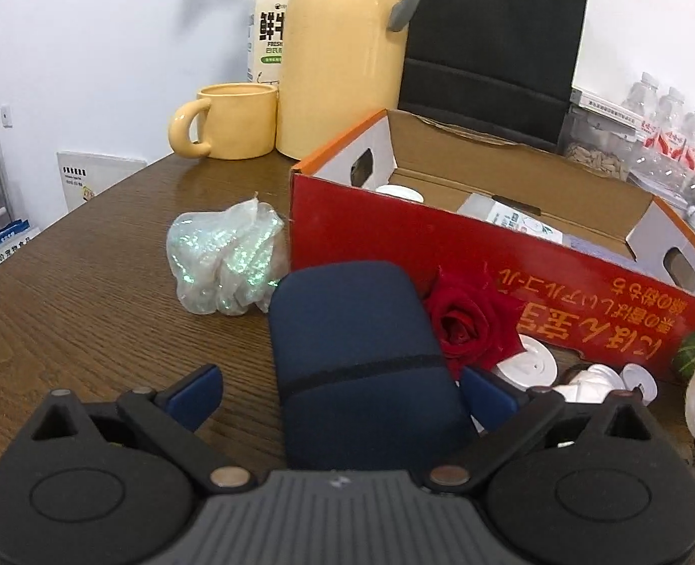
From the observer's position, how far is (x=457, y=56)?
0.419m

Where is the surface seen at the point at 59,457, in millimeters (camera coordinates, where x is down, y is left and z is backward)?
(35, 57, -52)

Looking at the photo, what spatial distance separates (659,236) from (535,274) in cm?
25.6

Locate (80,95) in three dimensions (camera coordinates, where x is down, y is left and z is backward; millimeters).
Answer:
(-498, 714, -724)

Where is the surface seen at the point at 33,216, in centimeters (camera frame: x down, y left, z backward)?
(-25.2, 122.7, -107.0)

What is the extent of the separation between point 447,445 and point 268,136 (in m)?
0.386

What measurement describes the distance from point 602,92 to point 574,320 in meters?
0.520

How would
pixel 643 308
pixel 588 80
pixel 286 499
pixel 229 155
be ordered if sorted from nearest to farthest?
pixel 286 499 < pixel 643 308 < pixel 229 155 < pixel 588 80

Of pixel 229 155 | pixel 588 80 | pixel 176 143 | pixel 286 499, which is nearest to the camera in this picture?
pixel 286 499

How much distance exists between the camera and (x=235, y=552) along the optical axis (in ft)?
0.134

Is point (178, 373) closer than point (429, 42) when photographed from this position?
Yes

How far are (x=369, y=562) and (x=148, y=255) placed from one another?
25.0 cm

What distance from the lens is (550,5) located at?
329 millimetres

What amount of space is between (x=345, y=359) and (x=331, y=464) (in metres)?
0.040

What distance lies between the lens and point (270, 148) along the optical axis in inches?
16.49

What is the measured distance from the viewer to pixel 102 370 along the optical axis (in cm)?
15.8

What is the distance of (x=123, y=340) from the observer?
0.176 m

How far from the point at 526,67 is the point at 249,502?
1.728 feet

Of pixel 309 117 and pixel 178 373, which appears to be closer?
pixel 178 373

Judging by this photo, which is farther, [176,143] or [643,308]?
[176,143]

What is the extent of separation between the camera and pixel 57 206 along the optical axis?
3.243 ft

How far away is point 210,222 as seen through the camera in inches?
6.87

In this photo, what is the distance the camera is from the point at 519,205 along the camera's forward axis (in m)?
0.369
